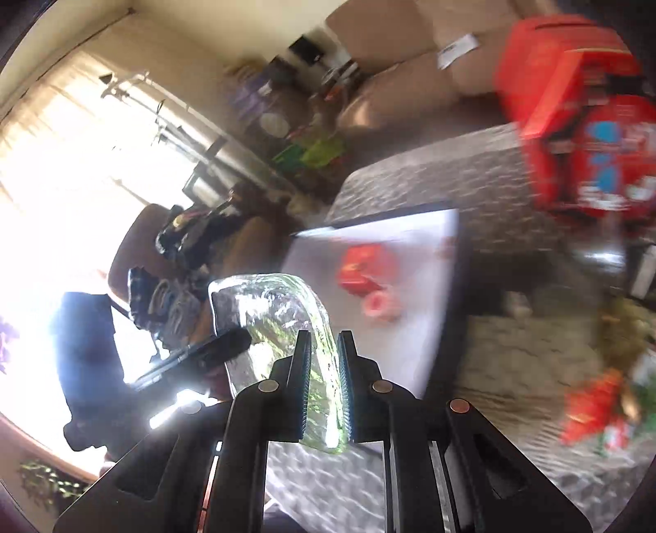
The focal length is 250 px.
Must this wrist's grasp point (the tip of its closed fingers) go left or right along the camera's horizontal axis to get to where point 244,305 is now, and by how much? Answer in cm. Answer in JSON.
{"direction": "left", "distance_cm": 6.0}

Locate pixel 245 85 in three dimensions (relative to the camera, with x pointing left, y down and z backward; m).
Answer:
(0.558, -1.352, -1.399)

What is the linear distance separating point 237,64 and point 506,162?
1.984 m

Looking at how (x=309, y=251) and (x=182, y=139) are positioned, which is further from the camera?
(x=182, y=139)

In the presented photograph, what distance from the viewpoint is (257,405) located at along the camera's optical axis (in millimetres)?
71

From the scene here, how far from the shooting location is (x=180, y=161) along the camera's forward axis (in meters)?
1.236

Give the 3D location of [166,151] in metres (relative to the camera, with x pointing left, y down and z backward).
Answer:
(0.949, -0.731, -1.186)

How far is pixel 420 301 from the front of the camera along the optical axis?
0.335 m

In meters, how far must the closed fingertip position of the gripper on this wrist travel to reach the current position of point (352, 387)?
0.047

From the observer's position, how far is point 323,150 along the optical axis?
1.339 m

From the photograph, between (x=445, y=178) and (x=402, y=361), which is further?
(x=445, y=178)

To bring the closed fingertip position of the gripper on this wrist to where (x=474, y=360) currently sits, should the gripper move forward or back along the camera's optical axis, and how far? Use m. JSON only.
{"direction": "forward", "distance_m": 0.113}

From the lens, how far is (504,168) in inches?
12.54

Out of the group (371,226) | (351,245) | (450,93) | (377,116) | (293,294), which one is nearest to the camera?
(293,294)

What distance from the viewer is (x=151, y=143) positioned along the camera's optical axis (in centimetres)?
113.9

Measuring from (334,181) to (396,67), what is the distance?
832 mm

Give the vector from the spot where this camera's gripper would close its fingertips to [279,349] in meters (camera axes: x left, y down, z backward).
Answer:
(0.029, 0.013, -0.025)

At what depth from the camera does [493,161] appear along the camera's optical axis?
0.339 m

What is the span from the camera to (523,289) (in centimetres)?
23.4

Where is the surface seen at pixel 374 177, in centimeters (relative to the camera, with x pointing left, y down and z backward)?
(-12.5, -22.5, -56.9)

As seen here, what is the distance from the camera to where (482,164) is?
356 millimetres

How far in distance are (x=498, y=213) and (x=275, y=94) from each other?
1711 millimetres

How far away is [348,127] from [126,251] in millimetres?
1292

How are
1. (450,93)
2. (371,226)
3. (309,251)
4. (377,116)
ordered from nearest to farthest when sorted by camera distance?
(371,226) < (309,251) < (450,93) < (377,116)

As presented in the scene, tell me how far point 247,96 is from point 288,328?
1935mm

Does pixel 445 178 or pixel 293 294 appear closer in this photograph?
pixel 293 294

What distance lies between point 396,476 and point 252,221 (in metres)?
1.055
